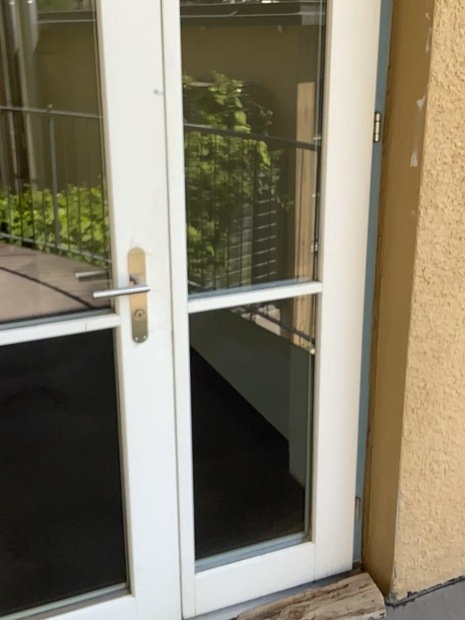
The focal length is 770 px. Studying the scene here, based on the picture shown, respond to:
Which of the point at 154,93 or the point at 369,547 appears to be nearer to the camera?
the point at 154,93

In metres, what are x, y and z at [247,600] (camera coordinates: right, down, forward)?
(0.04, 0.80, 2.16)

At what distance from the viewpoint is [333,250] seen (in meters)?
1.90

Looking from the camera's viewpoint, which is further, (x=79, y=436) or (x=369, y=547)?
(x=79, y=436)

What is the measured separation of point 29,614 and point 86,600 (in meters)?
0.15

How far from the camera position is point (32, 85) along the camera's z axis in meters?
4.54

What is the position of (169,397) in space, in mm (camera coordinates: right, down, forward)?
(-153, 209, 1853)

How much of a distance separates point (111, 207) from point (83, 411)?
5.50 feet

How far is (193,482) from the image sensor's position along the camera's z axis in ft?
9.03

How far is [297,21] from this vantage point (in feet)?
8.44

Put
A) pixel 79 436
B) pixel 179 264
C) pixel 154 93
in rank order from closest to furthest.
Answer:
1. pixel 154 93
2. pixel 179 264
3. pixel 79 436

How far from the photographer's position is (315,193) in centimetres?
186

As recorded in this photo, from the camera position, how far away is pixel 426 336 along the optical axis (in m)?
1.94

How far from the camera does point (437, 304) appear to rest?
192 cm

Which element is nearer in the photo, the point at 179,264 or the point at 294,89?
the point at 179,264

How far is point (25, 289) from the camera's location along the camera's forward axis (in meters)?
1.77

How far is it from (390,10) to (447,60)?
8.0 inches

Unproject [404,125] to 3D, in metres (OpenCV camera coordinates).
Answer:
(0.41, -0.44, 1.81)

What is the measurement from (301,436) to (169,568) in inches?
19.8

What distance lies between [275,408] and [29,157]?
2.49 metres

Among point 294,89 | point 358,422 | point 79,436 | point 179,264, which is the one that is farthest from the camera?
point 79,436

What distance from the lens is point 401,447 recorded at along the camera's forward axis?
2.07 meters

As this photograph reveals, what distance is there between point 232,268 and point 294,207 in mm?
339
